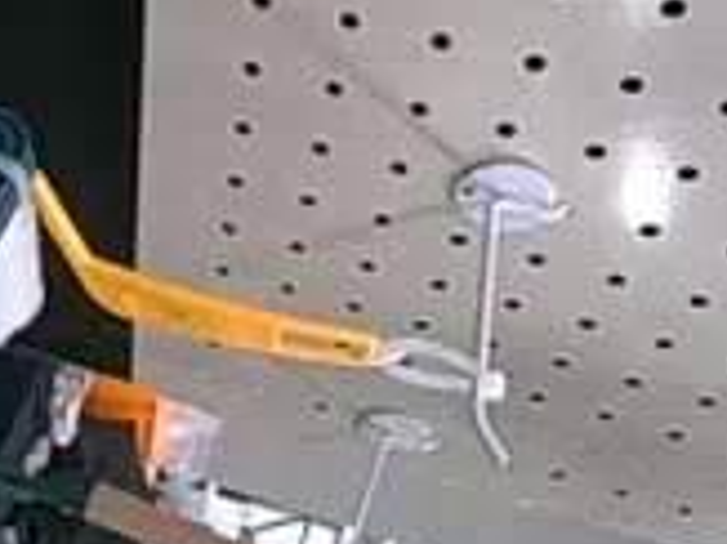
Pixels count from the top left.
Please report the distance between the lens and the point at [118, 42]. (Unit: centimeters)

approx. 34.9cm

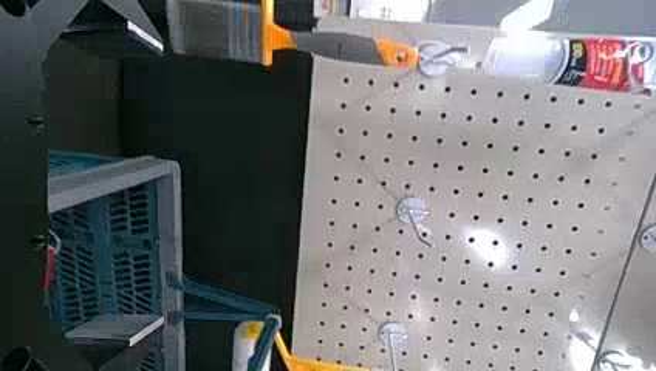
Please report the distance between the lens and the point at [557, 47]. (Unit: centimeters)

approx. 26.6cm

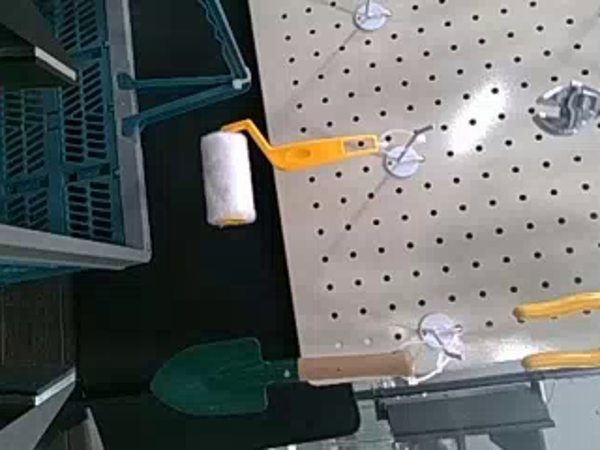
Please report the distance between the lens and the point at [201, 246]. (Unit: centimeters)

approx. 45.1cm

